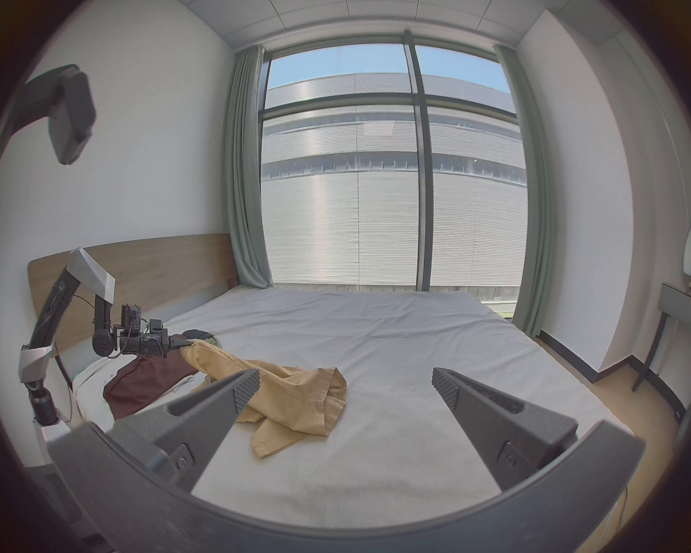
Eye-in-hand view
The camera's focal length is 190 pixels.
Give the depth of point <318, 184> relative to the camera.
1.44 metres
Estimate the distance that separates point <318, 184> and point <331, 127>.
0.54 metres
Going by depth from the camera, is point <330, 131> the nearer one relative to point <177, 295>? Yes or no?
no
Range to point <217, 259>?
1.32 metres
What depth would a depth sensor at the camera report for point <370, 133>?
1.32 metres
